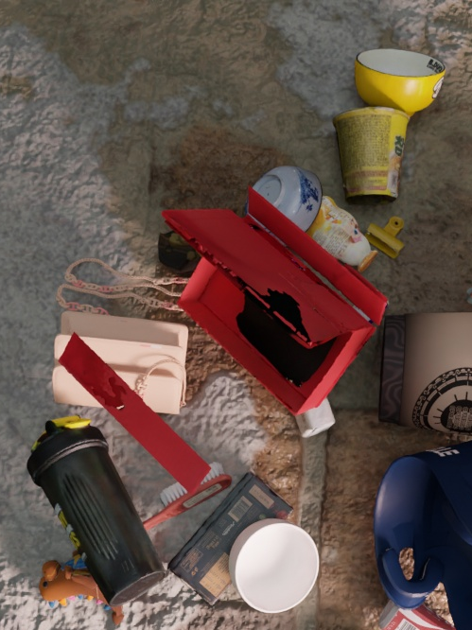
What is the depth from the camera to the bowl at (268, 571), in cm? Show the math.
Edges: (273, 518), (273, 613)
Physical size parallel to the image plane ≈ 11.1 cm
Size in the image = 613 - 518 = 95 px
Focal length ≈ 870 px
Distance = focal length * physical size / size in the image = 870 * 11.1 / 95 = 101.7 cm
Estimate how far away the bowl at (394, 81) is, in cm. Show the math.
Edges: (354, 78), (443, 78)
Physical size parallel to the image plane ≈ 11.7 cm
Size in the image = 443 - 354 = 89 px
Distance = focal length * physical size / size in the image = 870 * 11.7 / 89 = 114.4 cm
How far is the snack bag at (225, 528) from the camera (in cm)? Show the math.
Edges: (270, 488), (189, 585)
Physical size parallel to the image plane ≈ 15.2 cm
Size in the image = sqrt((270 - 189)^2 + (585 - 488)^2) = 126 px
Distance = focal length * physical size / size in the image = 870 * 15.2 / 126 = 105.0 cm
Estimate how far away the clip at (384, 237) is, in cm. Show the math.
Edges: (395, 215), (395, 258)
Physical size parallel to the image plane ≈ 5.6 cm
Size in the image = 258 - 215 = 43 px
Distance = focal length * physical size / size in the image = 870 * 5.6 / 43 = 113.3 cm
